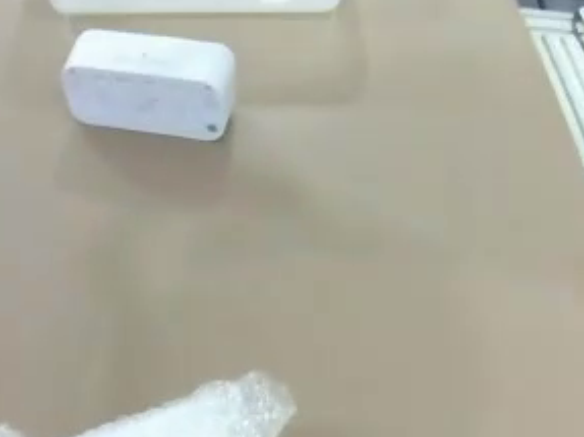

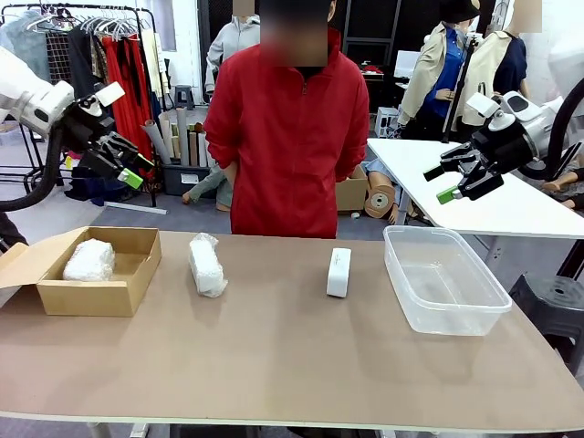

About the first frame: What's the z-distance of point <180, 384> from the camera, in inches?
Around 18.9 inches
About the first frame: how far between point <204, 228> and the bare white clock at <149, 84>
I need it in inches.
Around 4.9 inches
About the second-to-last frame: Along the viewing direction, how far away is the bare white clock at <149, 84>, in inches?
Around 22.6 inches
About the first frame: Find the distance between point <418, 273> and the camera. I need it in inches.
Around 21.6 inches
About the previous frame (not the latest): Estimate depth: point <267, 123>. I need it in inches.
Around 25.0 inches
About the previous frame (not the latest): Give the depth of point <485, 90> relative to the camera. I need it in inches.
Around 26.9 inches
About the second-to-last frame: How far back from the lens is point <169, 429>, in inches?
Around 14.9 inches
